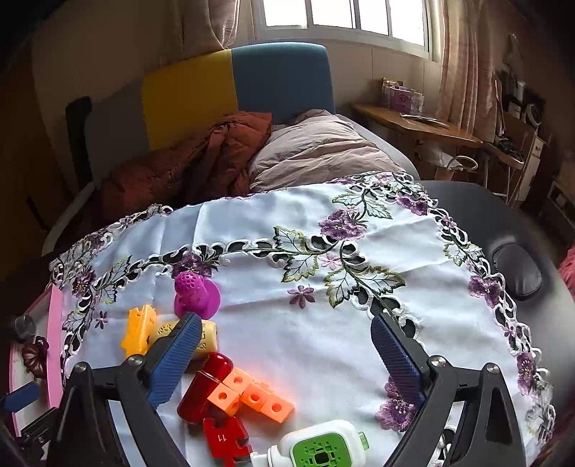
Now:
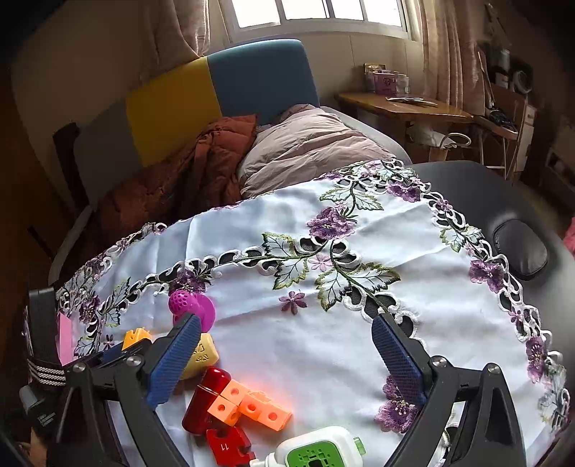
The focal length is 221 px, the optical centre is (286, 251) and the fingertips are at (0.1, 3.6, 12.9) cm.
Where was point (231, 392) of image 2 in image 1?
[234, 380]
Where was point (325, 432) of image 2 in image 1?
[332, 425]
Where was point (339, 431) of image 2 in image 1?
[345, 424]
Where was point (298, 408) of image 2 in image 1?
[301, 401]
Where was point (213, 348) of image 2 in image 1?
[216, 336]
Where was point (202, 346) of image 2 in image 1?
[204, 334]
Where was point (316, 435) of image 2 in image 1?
[323, 427]
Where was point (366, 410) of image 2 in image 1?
[367, 407]
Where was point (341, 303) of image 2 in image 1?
[349, 301]
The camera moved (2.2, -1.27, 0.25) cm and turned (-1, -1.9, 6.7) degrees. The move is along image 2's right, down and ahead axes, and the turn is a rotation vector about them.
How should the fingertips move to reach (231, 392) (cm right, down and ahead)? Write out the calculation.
In image 1: (234, 380)
Lens distortion: too large to triangulate
Depth ≈ 15.8 cm
Right of the camera ≈ -4.7 cm
Down from the camera ≈ 12.2 cm
From the fingertips = (right, down, depth) − fingertips = (-4.7, 12.2, 15.8) − (0.1, 3.6, 12.9) = (-4.8, 8.6, 2.9) cm
Between the fingers? no
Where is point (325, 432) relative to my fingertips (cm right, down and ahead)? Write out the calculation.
In image 1: (332, 425)
Lens distortion: too large to triangulate
Depth ≈ 11.4 cm
Right of the camera ≈ 2.7 cm
Down from the camera ≈ 12.7 cm
From the fingertips = (right, down, depth) − fingertips = (2.7, 12.7, 11.4) − (0.1, 3.6, 12.9) = (2.6, 9.1, -1.5) cm
Between the fingers? no
